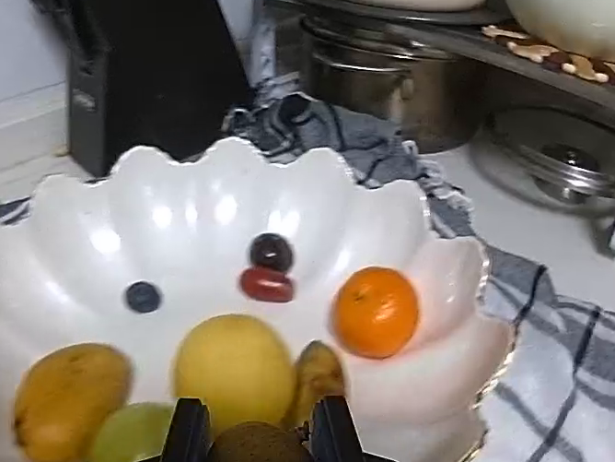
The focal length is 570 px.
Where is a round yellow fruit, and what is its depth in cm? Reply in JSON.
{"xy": [232, 361], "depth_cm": 23.6}
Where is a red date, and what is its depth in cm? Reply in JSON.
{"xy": [268, 285], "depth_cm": 33.3}
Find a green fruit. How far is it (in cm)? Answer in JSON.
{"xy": [135, 431], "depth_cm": 21.4}
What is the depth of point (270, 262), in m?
0.344
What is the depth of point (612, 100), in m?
0.328
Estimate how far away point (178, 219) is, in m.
0.366
